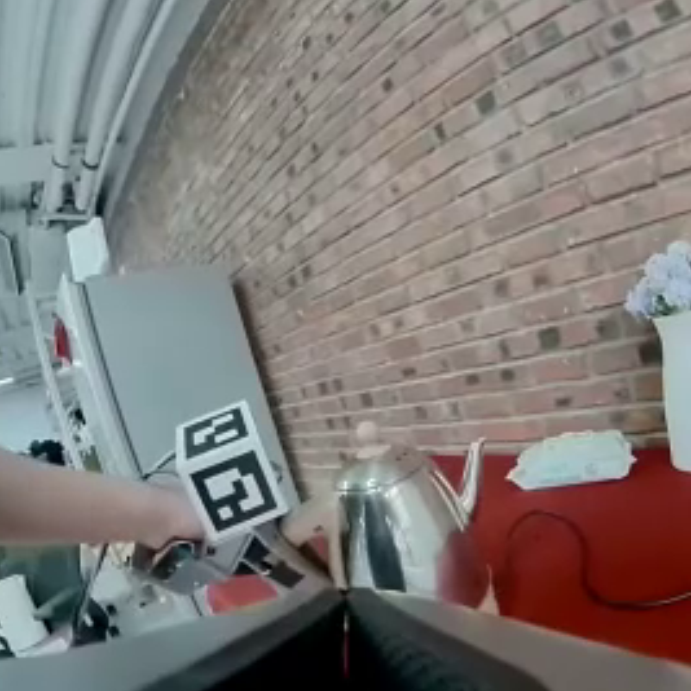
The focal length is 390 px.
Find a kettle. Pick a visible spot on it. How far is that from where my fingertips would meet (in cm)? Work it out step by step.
Where the fingertips would meet: pixel (319, 580), depth: about 10.7 cm
Kettle: pixel (399, 531), depth: about 34.1 cm
Ahead = object depth - fingertip depth = 34.1 - 10.7 = 23.4 cm
Right of the fingertips: about 5.8 cm
Down from the fingertips: about 6.9 cm
Total distance = sqrt(ahead^2 + right^2 + down^2) = sqrt(23.4^2 + 5.8^2 + 6.9^2) = 25.1 cm
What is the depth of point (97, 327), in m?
1.034
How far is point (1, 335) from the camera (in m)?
3.390
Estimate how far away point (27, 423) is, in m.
3.816
